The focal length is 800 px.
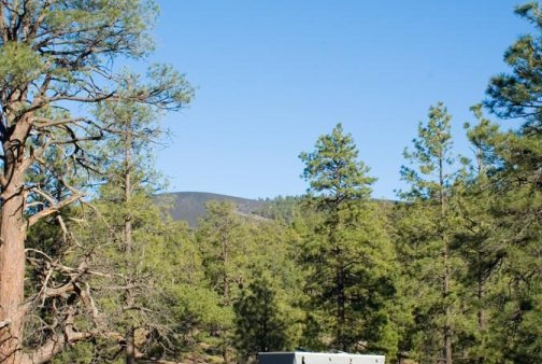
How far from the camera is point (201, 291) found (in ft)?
144

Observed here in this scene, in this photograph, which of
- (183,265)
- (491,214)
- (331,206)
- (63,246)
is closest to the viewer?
(491,214)

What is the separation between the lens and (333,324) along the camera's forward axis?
123ft

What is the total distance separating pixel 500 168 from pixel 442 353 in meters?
20.6

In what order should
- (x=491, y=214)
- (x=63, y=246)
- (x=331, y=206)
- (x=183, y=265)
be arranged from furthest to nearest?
1. (x=183, y=265)
2. (x=331, y=206)
3. (x=63, y=246)
4. (x=491, y=214)

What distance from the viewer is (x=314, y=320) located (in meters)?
37.5

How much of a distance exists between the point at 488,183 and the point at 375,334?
14.4 meters

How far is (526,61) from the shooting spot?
22775 mm

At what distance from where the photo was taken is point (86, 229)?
102 feet

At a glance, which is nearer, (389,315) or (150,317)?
(150,317)

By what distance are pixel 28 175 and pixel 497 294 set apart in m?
19.3

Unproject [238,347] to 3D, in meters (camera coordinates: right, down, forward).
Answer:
(-2.11, 10.60, 50.95)

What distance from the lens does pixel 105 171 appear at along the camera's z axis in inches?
1055

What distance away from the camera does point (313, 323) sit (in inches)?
1478

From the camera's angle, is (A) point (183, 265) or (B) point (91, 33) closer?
(B) point (91, 33)

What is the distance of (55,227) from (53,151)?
310 inches

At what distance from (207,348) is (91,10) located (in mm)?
51462

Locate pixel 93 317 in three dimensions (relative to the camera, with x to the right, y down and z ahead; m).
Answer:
(-5.40, 4.10, 24.10)

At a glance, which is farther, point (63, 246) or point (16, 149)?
point (63, 246)

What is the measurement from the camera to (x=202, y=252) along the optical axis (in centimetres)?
7311

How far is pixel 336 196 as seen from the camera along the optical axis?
3885 centimetres

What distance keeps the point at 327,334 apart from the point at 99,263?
52.7 ft

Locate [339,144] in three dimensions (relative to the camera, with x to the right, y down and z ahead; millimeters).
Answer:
(3376, -1830, 39374)
